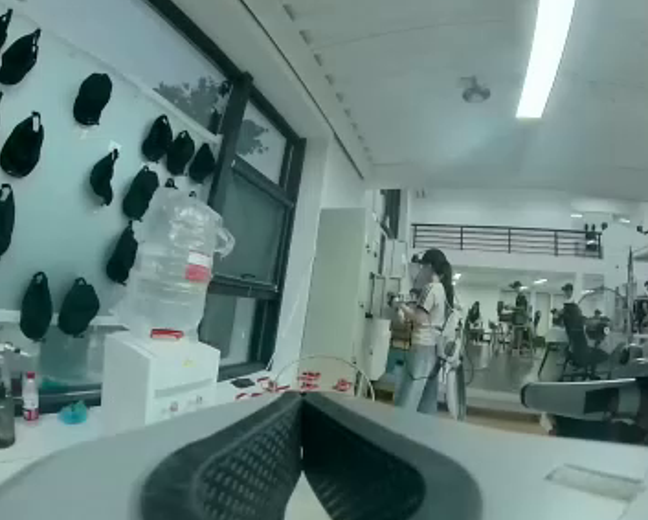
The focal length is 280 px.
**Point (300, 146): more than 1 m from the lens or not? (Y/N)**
Y

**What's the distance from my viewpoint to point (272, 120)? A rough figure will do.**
Somewhere near 2.3 m.

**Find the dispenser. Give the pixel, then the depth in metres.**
(162, 368), 0.7 m

